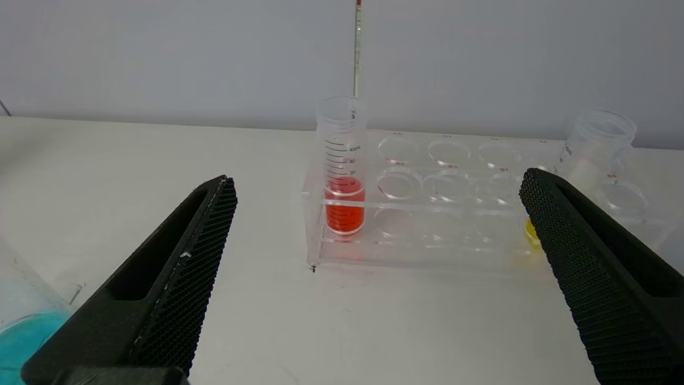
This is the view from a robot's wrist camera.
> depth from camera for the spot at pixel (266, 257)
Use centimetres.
It's roughly 29.3 cm from the lens.
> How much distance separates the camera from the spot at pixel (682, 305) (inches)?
Roughly 2.8 in.
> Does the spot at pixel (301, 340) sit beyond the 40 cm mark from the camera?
No
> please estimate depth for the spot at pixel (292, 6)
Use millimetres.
Maybe 340 mm.
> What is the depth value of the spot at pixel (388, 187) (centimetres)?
Depth: 32.2 cm.
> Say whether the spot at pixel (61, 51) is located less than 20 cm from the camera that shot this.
No
